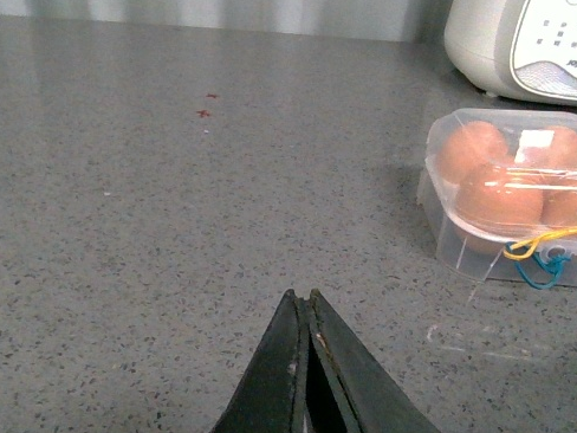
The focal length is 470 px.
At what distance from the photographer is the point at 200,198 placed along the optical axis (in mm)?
310

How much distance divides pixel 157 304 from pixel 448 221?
0.528 ft

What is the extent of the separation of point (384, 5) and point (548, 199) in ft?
1.809

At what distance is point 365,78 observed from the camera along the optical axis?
0.559 metres

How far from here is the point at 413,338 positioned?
0.228 metres

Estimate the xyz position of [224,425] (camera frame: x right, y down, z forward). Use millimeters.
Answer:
(-9, 28, 64)

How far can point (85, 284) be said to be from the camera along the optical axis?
233 mm

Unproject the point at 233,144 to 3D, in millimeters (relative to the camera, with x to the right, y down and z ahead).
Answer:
(-45, -58, 381)

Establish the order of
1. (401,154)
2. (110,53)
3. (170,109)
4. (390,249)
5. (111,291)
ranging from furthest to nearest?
(110,53) > (170,109) > (401,154) > (390,249) > (111,291)

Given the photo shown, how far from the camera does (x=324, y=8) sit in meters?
0.711

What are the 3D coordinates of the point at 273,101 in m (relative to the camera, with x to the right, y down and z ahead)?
(-0.015, -0.116, 0.471)

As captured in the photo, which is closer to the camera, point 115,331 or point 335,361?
point 335,361

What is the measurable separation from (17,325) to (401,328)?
0.180m

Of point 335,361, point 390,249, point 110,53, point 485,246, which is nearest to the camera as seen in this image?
point 335,361

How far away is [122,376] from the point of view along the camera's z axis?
0.192 m

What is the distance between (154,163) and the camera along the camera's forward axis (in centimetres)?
34.3

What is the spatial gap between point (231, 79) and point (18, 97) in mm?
216

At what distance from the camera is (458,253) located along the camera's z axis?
0.265 metres

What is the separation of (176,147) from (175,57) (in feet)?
0.844

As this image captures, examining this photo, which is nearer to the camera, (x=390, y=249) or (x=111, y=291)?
(x=111, y=291)

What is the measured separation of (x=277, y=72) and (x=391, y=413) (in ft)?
1.720

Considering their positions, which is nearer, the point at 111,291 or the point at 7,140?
the point at 111,291

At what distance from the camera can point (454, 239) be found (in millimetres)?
264
